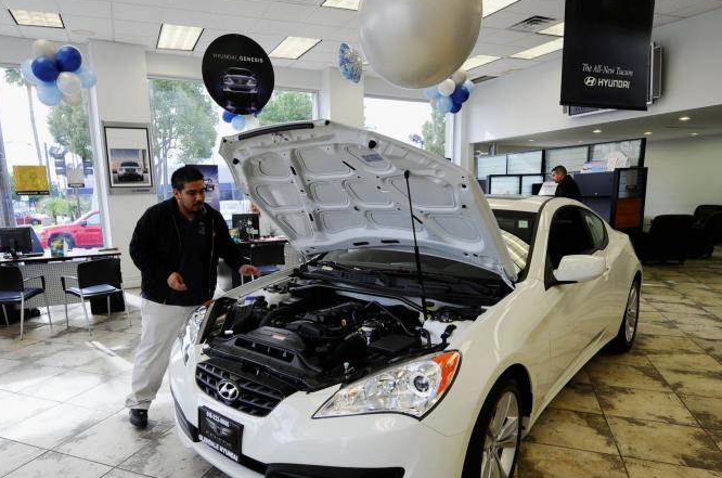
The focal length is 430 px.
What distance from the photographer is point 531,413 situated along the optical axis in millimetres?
1849

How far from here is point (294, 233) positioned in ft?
8.65

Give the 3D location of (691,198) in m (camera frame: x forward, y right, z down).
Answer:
(11.04, 8.52, -1.04)

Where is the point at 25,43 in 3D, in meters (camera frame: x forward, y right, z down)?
(6.09, -4.72, -2.74)

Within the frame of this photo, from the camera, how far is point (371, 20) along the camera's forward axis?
245 cm

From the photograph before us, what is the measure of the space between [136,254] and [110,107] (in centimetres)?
495

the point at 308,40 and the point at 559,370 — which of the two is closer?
the point at 559,370

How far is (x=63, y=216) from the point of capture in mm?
6650

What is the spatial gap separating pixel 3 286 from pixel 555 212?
471 cm

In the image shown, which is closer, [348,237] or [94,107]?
[348,237]

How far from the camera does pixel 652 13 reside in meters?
3.42

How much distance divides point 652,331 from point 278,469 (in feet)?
12.7

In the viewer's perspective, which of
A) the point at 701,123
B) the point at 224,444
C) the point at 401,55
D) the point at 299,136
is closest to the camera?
the point at 224,444

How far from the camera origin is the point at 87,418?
256 cm

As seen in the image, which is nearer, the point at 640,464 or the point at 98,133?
the point at 640,464

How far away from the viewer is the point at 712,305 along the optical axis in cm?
479

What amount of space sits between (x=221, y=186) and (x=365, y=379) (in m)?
6.90

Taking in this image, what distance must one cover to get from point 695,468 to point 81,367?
395 cm

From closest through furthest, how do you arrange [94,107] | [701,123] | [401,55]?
[401,55] → [94,107] → [701,123]

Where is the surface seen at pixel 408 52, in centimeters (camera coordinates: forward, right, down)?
(239, 26, -104)

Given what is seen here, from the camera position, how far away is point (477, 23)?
8.17ft

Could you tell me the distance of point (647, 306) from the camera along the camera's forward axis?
4762 mm

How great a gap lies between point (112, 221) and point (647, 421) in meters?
6.75
